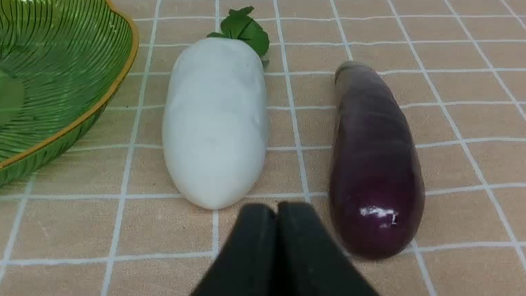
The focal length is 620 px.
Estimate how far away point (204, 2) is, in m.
0.514
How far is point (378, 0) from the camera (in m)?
0.526
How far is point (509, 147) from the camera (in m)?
0.368
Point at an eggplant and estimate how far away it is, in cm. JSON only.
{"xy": [374, 184], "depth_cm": 28.1}
